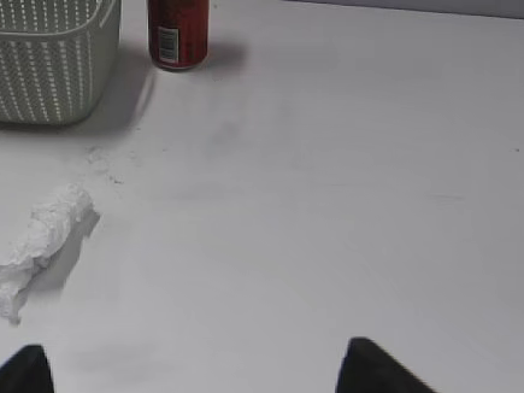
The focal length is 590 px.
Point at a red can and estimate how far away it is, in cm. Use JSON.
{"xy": [178, 23], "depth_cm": 51.1}
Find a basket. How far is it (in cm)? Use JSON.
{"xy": [10, 60], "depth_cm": 43.0}
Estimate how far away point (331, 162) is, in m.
0.469
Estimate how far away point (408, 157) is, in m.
0.473
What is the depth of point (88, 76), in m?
0.460
